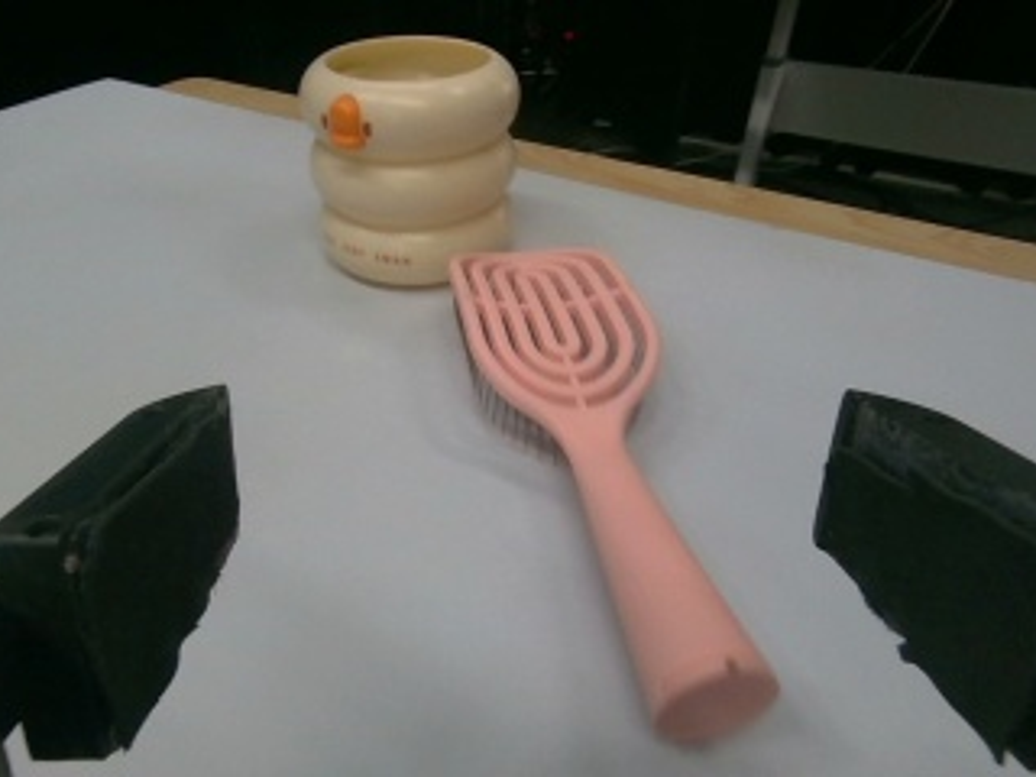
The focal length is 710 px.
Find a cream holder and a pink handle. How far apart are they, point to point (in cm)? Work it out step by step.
Cream holder: at (412, 95), depth ≈ 29.5 cm
Pink handle: at (707, 678), depth ≈ 15.9 cm
Difference in the image plane ≈ 20.3 cm
Depth difference = 29.5 − 15.9 = 13.6 cm
Total distance = √(difference in the image plane² + depth difference²) = √(20.3² + 13.6²) = 24.4 cm
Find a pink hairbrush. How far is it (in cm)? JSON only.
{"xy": [558, 331], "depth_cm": 27.3}
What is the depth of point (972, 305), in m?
0.335
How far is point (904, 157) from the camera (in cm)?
182.7
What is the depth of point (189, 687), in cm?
19.4
